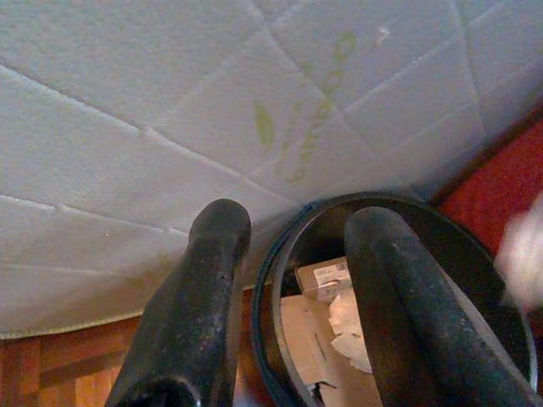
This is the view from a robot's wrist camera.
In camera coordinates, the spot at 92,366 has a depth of 21 in.
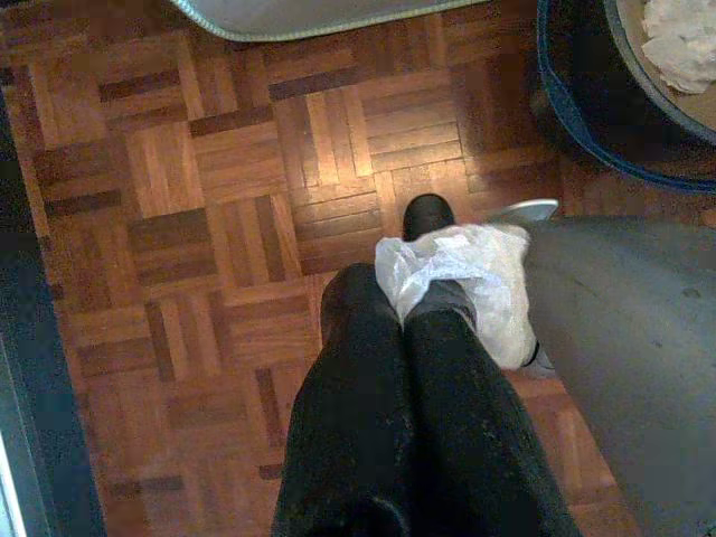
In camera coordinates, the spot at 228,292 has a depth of 26 in.
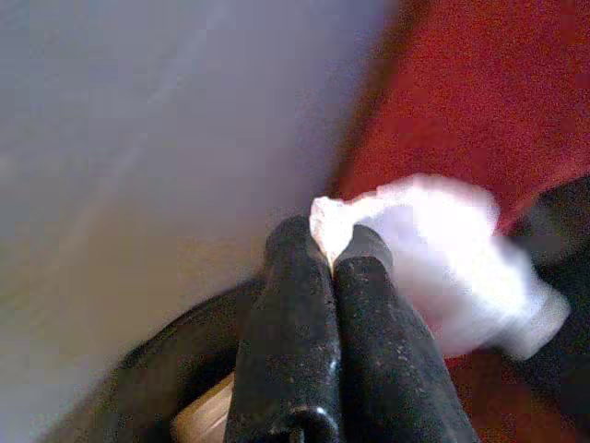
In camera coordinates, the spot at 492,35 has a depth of 7 in.
